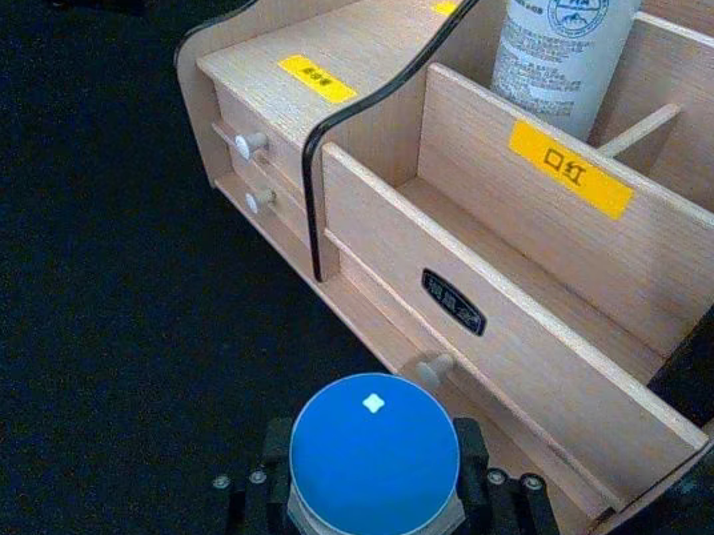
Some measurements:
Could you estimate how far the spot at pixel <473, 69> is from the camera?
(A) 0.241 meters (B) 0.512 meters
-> (A)
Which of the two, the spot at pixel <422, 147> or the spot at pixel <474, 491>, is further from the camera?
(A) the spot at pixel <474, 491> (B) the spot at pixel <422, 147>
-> (B)
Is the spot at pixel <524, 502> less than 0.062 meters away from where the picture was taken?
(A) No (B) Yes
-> (A)
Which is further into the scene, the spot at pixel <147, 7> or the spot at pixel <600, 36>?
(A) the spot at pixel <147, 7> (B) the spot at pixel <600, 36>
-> (A)
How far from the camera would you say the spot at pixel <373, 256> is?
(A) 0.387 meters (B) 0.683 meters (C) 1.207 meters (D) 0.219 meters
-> (D)
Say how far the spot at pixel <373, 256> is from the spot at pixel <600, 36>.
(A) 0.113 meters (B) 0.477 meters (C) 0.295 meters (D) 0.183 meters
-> (A)
